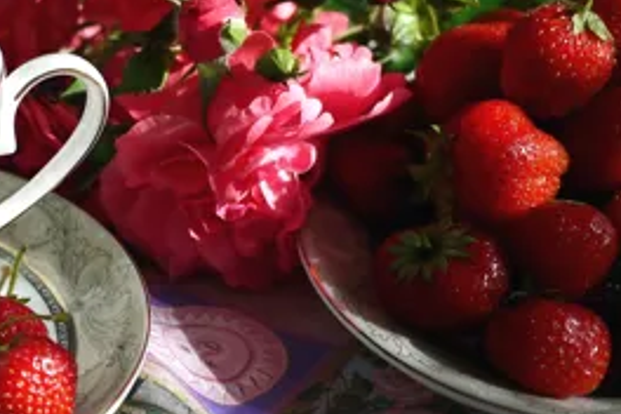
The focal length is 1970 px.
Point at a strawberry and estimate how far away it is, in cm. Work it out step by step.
Location: (441, 278)
Opposite edges: (375, 274), (509, 283)
Size in pixels = sqrt((509 - 375)**2 + (283 - 274)**2) = 134 px
True size ~ 3.4 cm
Distance from the camera = focal length * true size / size in pixels = 1970 * 3.4 / 134 = 50.0 cm
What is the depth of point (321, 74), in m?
0.524
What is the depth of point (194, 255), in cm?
54.5
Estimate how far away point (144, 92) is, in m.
0.540
